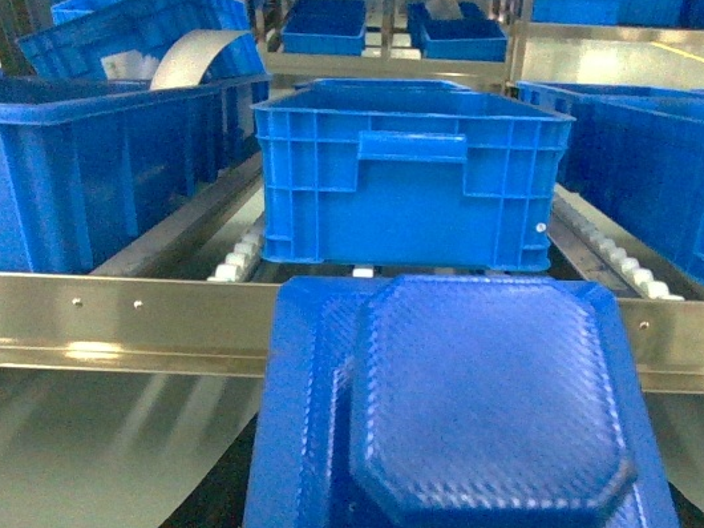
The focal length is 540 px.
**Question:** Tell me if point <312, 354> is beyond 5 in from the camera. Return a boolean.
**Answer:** false

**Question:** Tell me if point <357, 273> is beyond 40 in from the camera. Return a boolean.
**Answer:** false

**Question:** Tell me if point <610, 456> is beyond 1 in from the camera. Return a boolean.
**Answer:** true

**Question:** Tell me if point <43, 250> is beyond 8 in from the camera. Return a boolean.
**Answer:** true

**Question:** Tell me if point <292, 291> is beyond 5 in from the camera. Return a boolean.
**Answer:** false

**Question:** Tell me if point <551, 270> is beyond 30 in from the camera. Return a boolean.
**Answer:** false

